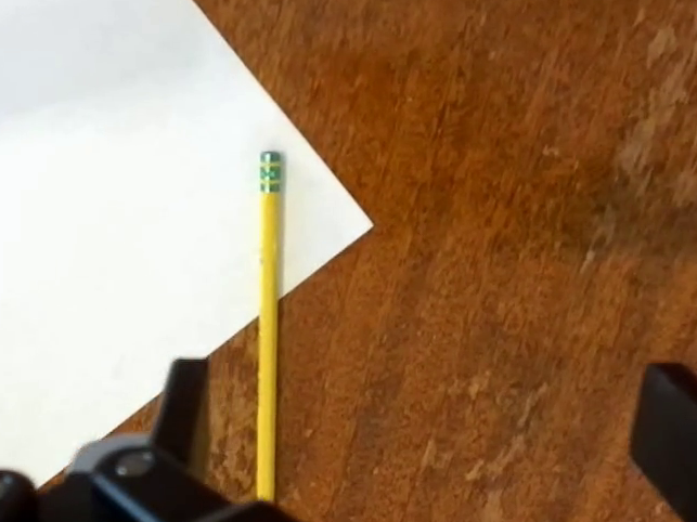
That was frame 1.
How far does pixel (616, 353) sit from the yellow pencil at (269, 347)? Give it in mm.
138
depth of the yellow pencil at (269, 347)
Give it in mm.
320
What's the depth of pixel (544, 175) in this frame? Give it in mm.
311
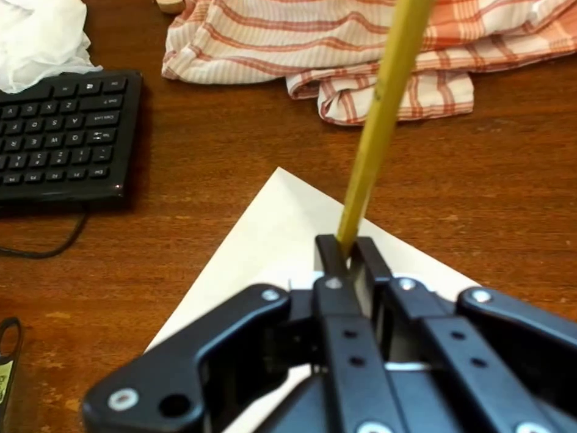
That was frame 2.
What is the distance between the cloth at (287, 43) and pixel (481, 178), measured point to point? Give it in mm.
203
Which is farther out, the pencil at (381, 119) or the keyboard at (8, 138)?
keyboard
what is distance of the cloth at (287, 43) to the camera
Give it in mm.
408
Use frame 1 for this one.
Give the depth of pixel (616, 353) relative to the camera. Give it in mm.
325
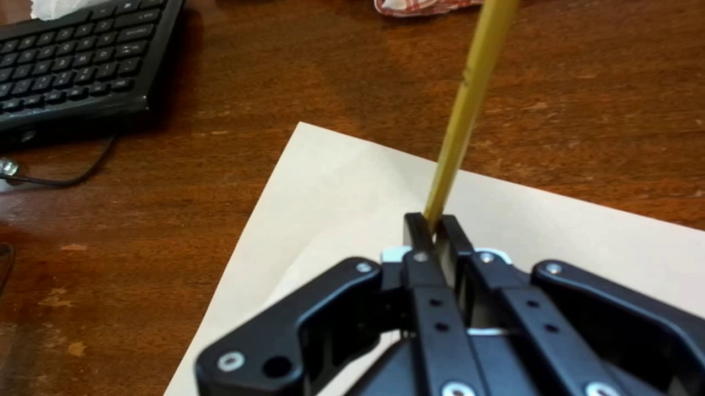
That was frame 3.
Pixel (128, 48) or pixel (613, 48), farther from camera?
pixel (128, 48)
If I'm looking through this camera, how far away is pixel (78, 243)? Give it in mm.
275
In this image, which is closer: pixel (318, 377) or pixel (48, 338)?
pixel (318, 377)
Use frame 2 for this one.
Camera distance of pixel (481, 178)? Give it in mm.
362
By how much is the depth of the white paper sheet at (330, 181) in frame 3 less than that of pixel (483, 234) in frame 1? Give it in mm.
62
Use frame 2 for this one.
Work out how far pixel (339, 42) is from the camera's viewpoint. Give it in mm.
383
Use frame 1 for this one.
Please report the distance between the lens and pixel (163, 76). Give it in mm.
303
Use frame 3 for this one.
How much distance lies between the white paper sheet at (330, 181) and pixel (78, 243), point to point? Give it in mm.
179
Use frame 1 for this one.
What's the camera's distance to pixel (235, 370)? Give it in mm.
328
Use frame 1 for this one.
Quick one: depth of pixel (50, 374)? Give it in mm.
329
